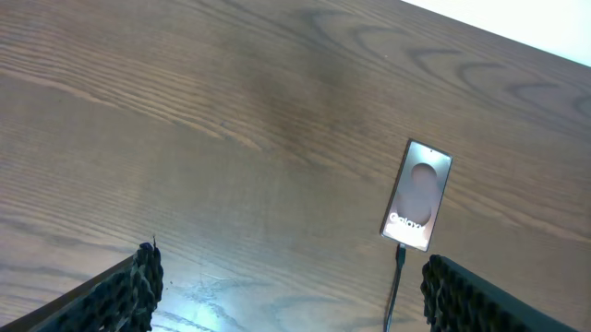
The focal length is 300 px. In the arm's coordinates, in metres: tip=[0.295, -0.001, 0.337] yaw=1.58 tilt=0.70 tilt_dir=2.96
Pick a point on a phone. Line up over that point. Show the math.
Phone: pixel (417, 194)
Going straight down, the gripper lands at: (257, 244)
Gap right in the image ~ 0.246 m
Gap up in the image ~ 0.079 m
Image right, in the arm's axes = (cos(yaw), sin(yaw)) = (cos(1.58), sin(1.58)) = (-0.009, 1.000)
Image up, in the arm's axes = (-sin(yaw), cos(yaw)) = (-1.000, -0.009)
Move = gap right * image right + gap up * image up = 0.246 * (-0.009, 1.000) + 0.079 * (-1.000, -0.009) = (-0.081, 0.245) m
New position = tip + move = (0.295, -0.001) + (-0.081, 0.245) = (0.214, 0.244) m
Distance to move = sqrt((-0.081)**2 + 0.245**2) = 0.258 m
Lined up before moving (within 0.02 m)? 0.258 >= 0.02, so no
